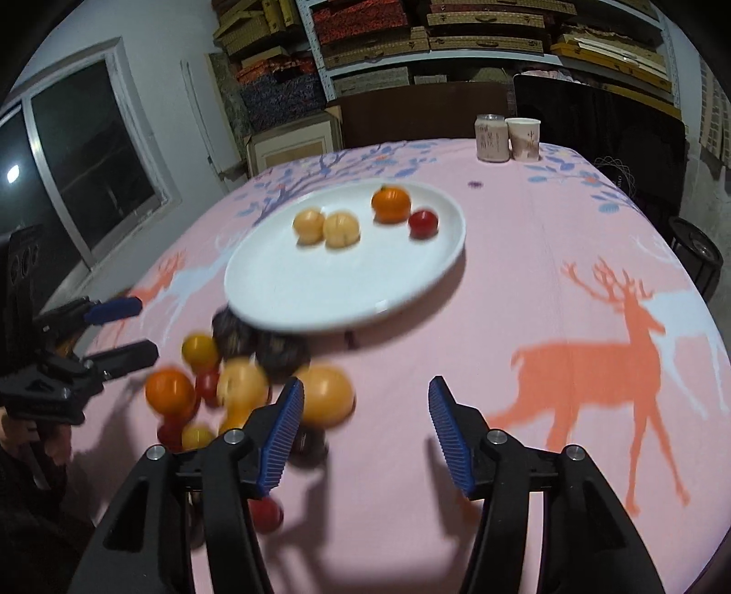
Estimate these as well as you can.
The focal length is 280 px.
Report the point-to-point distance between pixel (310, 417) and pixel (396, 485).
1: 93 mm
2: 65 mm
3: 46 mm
2
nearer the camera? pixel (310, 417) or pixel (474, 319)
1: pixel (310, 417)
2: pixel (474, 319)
1
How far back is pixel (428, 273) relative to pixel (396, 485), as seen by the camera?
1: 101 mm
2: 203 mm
1
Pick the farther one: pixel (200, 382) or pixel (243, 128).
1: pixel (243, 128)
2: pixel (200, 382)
1
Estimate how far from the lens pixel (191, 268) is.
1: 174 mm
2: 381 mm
2
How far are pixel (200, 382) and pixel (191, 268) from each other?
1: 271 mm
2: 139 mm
1
